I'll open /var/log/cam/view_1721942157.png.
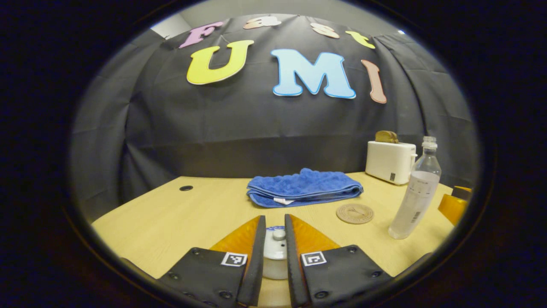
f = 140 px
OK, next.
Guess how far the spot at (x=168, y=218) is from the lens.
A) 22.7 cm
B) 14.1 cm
A)
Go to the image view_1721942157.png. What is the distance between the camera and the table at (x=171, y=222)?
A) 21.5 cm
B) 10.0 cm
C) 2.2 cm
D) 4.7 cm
A)
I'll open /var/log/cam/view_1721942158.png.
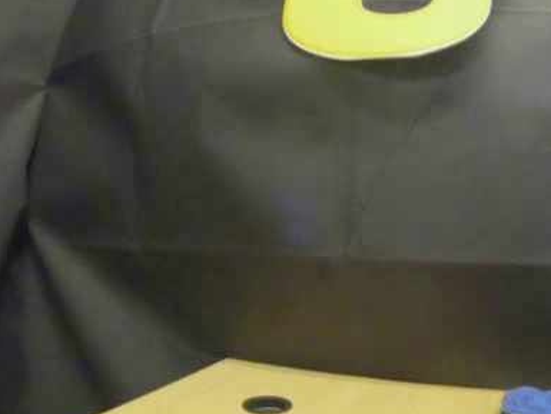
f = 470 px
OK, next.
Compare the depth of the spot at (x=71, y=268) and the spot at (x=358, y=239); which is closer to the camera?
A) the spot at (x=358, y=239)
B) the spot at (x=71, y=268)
A)
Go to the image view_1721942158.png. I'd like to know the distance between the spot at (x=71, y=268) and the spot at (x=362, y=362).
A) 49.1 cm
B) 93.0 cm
A)
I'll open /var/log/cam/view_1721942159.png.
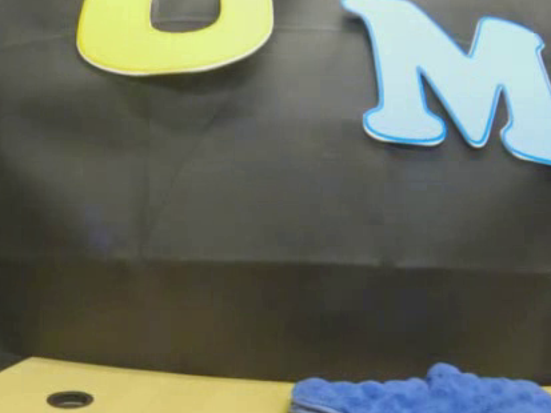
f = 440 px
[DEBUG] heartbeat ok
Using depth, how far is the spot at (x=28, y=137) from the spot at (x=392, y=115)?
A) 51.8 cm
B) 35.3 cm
A)
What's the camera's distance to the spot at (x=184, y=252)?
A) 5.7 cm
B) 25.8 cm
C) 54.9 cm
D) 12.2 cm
C)
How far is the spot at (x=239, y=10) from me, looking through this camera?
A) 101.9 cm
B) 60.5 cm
B)
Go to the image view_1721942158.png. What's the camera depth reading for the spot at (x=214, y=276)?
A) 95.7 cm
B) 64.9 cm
B)
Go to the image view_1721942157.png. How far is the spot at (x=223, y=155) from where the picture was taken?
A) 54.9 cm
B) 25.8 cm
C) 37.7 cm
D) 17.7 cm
A)
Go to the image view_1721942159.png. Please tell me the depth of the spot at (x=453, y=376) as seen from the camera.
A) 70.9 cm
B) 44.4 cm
B)
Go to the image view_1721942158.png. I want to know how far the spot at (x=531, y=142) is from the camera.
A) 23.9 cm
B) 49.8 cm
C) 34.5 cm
B)
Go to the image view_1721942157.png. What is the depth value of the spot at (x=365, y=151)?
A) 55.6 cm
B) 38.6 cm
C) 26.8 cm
A)
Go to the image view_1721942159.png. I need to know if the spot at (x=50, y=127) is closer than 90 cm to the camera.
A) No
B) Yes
B)
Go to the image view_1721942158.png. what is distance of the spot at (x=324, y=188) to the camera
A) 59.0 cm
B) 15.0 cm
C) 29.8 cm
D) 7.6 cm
A)
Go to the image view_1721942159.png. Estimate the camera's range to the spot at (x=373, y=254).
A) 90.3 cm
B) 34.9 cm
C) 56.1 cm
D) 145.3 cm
C)
